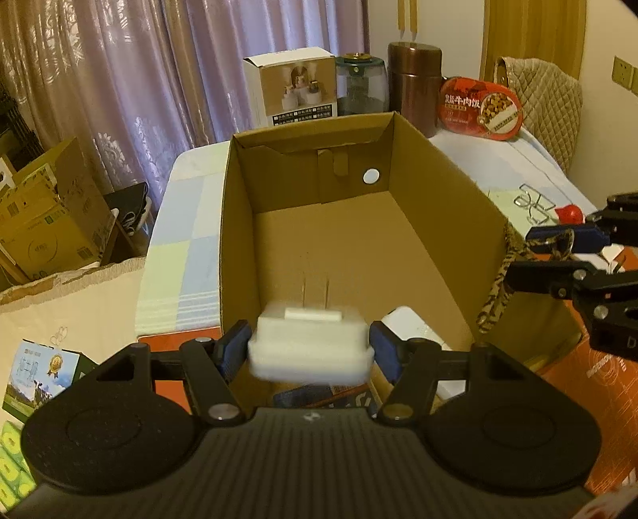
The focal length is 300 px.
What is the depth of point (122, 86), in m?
1.03
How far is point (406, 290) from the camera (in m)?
0.32
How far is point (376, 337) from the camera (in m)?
0.13
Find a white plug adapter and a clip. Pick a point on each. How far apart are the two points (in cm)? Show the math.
White plug adapter: pixel (311, 351), depth ≈ 12.3 cm
Clip: pixel (498, 295), depth ≈ 14.0 cm
Offset across the image ≈ 10.4 cm
Depth offset = 14.0 - 12.3 = 1.7 cm
Distance = √(offset across the image² + depth offset²) = √(10.4² + 1.7²) = 10.5 cm
